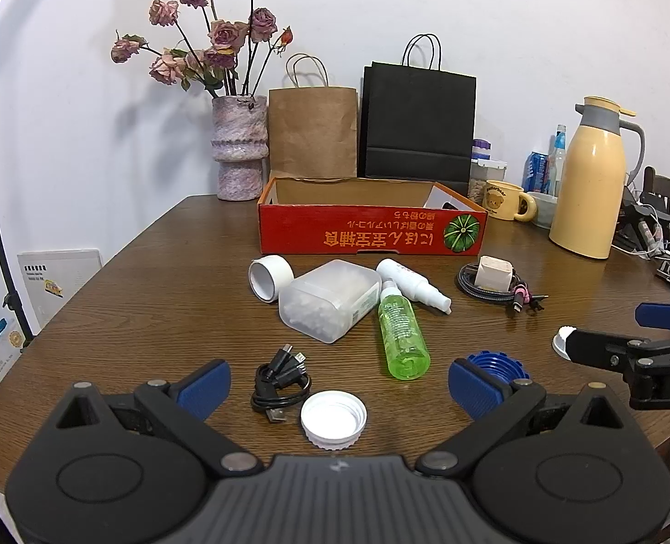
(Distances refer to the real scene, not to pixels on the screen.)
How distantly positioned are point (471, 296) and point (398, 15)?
736mm

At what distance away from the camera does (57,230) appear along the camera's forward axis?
82.4 cm

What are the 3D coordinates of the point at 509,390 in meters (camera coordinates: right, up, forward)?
(0.054, -0.037, 0.091)

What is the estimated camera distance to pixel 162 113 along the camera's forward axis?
735 millimetres

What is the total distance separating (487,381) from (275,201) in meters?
0.553

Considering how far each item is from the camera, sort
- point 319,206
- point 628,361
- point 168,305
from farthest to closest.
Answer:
point 319,206
point 168,305
point 628,361

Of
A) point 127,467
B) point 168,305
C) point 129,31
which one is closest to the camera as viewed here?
point 127,467

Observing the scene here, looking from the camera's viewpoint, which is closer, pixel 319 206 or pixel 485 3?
pixel 319 206

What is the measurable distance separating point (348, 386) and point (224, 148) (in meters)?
0.610

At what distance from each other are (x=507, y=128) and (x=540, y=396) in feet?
3.131

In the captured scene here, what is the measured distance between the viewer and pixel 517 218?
700mm

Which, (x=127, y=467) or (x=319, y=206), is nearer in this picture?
(x=127, y=467)

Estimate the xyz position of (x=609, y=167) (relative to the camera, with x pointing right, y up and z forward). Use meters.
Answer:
(0.497, 0.193, 0.450)

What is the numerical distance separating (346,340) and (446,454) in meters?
0.239

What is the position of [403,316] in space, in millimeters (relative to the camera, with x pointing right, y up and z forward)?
(56, -36, 277)

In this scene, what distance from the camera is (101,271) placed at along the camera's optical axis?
400mm

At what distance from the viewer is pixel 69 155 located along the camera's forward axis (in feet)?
2.415

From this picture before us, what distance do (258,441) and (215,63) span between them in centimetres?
64.8

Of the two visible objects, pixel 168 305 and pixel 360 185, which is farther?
pixel 360 185

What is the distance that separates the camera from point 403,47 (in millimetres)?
712

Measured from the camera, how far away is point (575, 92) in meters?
0.756

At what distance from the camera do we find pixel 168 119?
29.28 inches

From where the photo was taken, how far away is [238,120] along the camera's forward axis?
654mm
